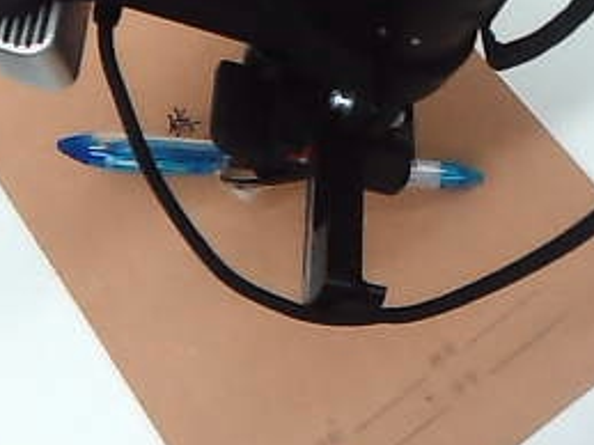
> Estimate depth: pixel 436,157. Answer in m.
around 0.392 m
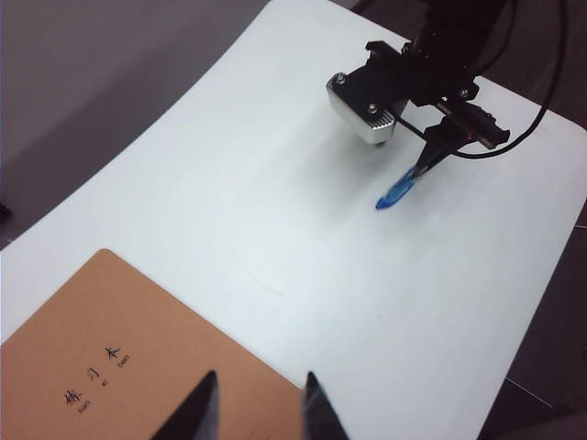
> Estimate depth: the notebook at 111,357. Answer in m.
around 0.356 m
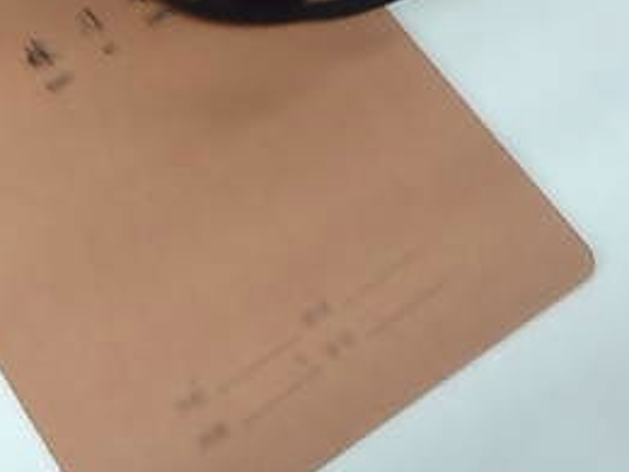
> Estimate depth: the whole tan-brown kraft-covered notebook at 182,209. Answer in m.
around 0.373 m
